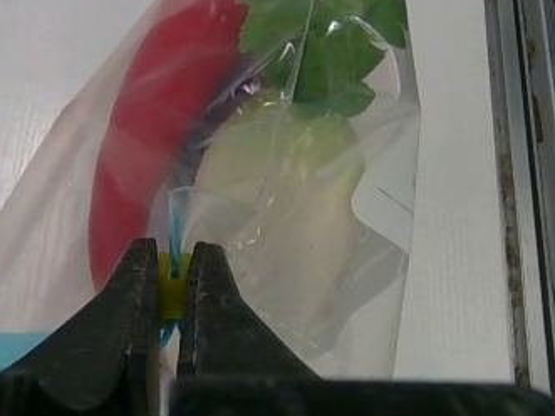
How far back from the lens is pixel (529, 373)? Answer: 32.6 centimeters
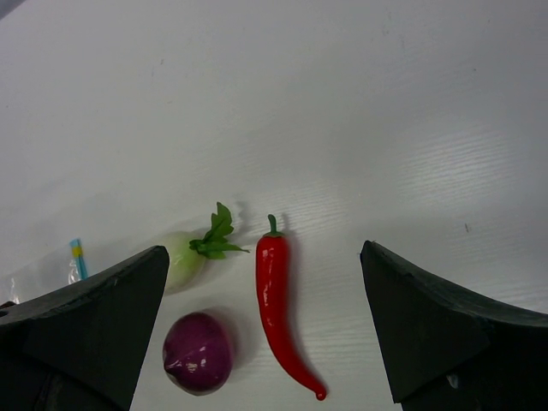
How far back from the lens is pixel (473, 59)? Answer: 27.3 centimeters
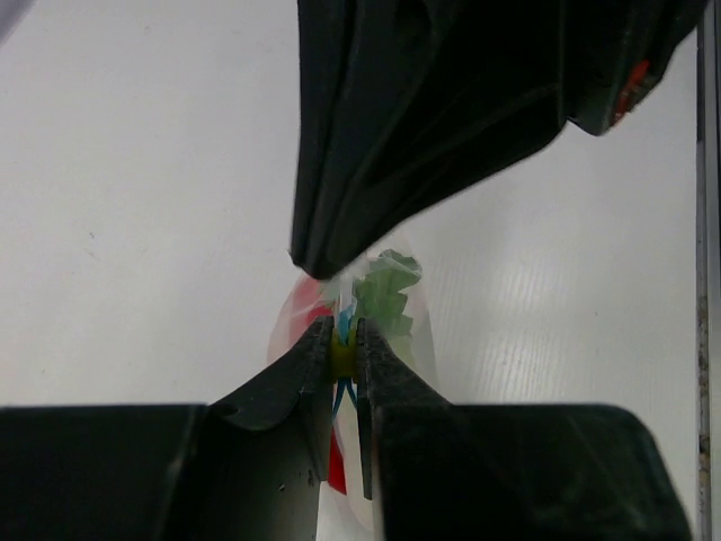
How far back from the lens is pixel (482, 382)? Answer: 33.0 centimeters
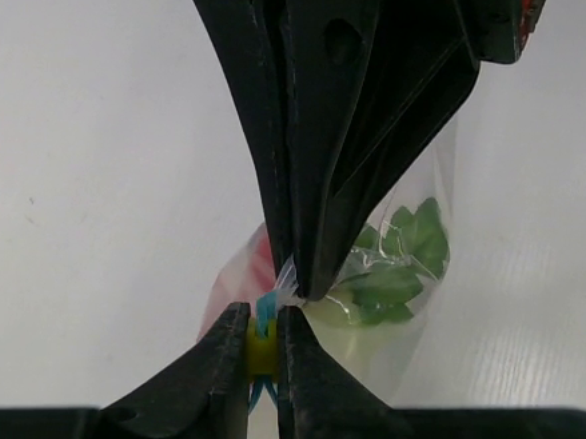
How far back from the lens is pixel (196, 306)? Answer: 36.7 centimeters
